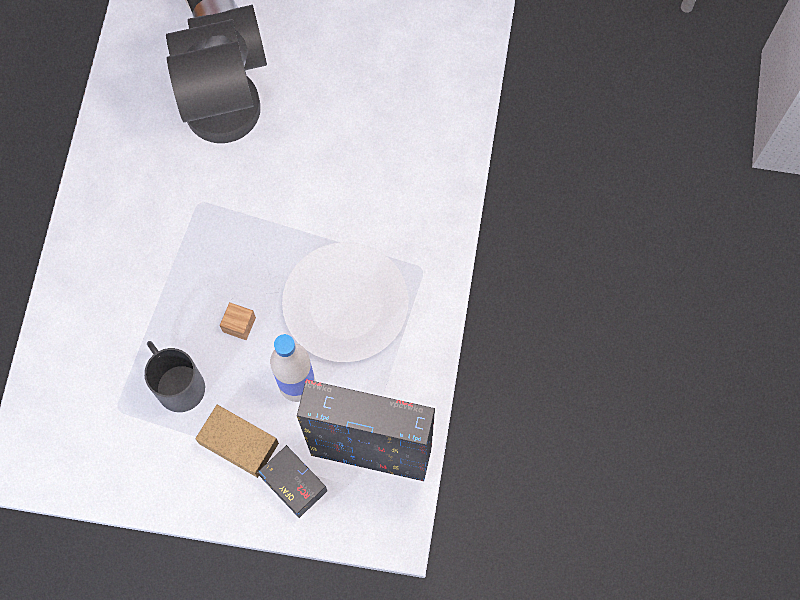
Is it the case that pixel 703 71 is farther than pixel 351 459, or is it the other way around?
pixel 703 71

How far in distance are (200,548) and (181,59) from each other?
3.673 ft

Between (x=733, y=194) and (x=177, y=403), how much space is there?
143.2 centimetres

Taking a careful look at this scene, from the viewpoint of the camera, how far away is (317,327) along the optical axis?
6.852 ft

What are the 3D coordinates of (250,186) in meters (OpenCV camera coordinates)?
(-0.255, -0.194, 2.173)

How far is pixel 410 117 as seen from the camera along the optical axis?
2212mm

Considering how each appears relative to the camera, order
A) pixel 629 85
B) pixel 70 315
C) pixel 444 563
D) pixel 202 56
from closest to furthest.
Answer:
pixel 202 56
pixel 70 315
pixel 444 563
pixel 629 85

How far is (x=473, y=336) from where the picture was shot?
273.4 cm

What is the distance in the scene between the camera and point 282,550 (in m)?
1.981

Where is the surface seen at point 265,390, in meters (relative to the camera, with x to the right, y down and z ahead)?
(-0.218, 0.146, 2.061)

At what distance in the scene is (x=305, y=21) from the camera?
2.272 m

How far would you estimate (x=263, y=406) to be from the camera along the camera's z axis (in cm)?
205.2

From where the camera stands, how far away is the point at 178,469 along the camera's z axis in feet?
6.632

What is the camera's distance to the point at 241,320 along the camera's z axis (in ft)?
6.739

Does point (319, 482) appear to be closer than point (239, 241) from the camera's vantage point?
Yes

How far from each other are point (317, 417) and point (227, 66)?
21.26 inches

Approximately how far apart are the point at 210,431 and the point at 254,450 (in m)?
0.076
